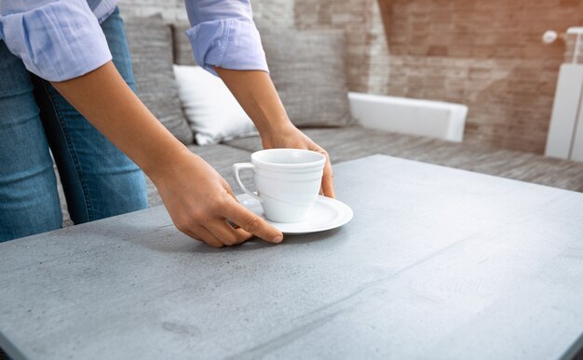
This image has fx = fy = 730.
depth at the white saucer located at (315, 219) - 0.880 m.
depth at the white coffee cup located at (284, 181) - 0.831 m.
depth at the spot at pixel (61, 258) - 0.785 m.
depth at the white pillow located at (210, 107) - 2.014 m.
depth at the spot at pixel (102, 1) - 1.039 m.
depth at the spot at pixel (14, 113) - 0.981 m.
